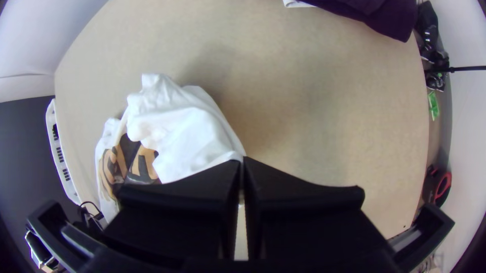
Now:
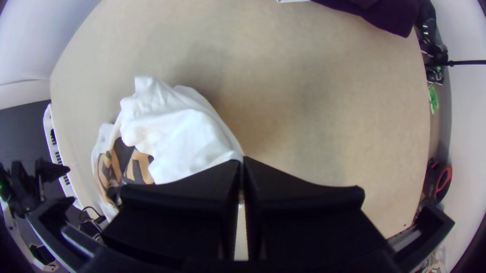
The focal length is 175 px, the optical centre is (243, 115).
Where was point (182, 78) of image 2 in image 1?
[191, 76]
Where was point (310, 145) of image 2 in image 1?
[314, 144]
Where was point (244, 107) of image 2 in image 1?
[251, 106]
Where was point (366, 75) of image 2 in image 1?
[368, 78]
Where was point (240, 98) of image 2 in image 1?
[248, 96]
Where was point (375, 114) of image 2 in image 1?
[376, 114]
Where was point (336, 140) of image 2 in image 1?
[339, 139]
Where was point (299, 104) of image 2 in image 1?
[304, 104]
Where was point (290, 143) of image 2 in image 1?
[294, 141]
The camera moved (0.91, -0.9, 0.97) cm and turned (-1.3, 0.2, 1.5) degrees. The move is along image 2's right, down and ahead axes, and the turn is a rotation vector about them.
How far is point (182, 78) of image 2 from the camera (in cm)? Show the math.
Match in image 1: (191, 76)
Lens distortion: small
Corrected for the turn = (191, 76) rotated by (1.3, -0.2, -1.5) degrees = (189, 73)
Shift in x = 189 − 182 = 7 px, too small to triangulate
Depth by eye ≈ 25.2 cm
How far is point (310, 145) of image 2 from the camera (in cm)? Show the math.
Match in image 1: (314, 144)
Lens distortion: small
Corrected for the turn = (314, 144) rotated by (1.3, -0.2, -1.5) degrees = (314, 138)
Shift in y = 138 − 145 = -7 px, too small to triangulate
Depth by eye ≈ 22.8 cm
